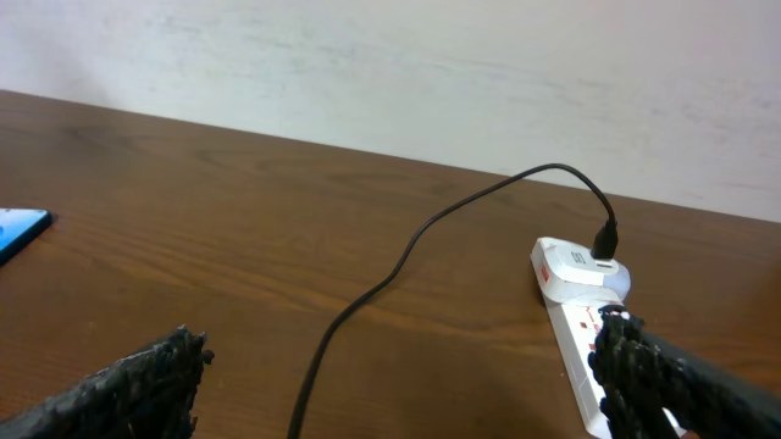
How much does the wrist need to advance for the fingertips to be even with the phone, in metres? 0.253 meters.
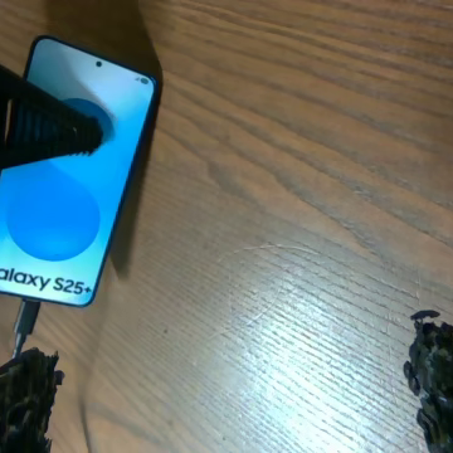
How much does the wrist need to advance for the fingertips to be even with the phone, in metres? 0.162 meters.
